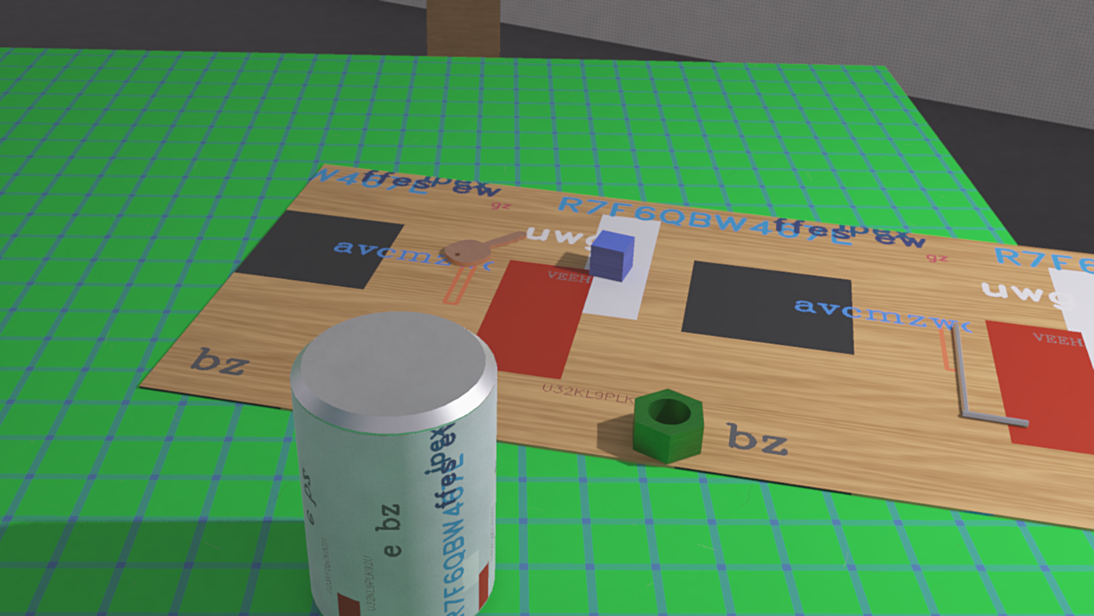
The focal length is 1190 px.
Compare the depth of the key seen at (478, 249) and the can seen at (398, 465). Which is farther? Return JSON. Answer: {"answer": "key"}
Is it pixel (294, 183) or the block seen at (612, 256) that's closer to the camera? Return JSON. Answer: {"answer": "block seen at (612, 256)"}
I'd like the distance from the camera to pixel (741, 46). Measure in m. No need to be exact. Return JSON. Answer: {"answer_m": 3.45}
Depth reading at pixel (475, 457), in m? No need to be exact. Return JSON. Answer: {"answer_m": 0.42}
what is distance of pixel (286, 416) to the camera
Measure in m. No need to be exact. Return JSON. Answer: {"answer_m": 0.57}
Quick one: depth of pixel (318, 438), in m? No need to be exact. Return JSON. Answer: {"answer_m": 0.41}
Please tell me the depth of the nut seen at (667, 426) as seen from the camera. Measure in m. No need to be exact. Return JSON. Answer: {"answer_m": 0.55}
